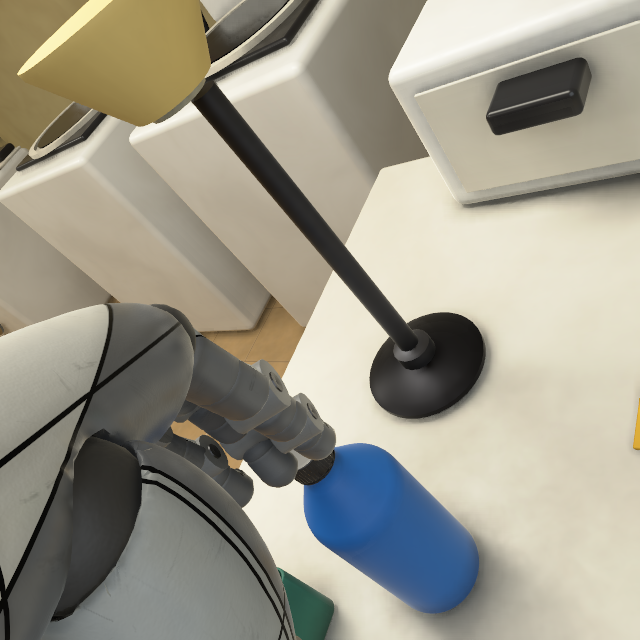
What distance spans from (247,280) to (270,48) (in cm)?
127.9

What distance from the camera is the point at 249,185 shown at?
1899 mm

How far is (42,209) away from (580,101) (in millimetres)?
2386

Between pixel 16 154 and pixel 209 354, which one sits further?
pixel 16 154

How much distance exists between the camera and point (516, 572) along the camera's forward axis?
62.9cm

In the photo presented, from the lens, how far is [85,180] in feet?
7.369

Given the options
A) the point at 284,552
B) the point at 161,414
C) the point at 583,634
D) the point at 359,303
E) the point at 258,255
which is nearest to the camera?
the point at 161,414

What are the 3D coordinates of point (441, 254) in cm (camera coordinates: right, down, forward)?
(20.5, -11.1, 101.4)

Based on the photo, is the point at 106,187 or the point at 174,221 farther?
the point at 174,221

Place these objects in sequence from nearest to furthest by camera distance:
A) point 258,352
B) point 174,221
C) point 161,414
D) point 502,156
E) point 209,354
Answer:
point 161,414 → point 209,354 → point 502,156 → point 174,221 → point 258,352

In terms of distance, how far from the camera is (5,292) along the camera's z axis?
11.289 feet

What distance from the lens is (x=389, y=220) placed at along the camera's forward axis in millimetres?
1162

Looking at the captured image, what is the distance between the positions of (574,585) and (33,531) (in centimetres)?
64.1

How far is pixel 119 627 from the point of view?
0.254 ft

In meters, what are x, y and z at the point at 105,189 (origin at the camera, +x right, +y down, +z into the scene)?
(-0.804, -0.489, 2.249)

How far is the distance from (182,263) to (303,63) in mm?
1217

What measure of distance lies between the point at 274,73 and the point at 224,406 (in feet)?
4.925

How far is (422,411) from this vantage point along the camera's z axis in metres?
0.810

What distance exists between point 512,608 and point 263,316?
2.271 m

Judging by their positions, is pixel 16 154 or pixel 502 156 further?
pixel 16 154

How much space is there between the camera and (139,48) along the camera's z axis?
461mm

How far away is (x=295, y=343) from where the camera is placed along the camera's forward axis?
254.5 centimetres

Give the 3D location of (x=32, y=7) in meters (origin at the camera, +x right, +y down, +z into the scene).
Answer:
(-1.812, -1.970, 3.782)
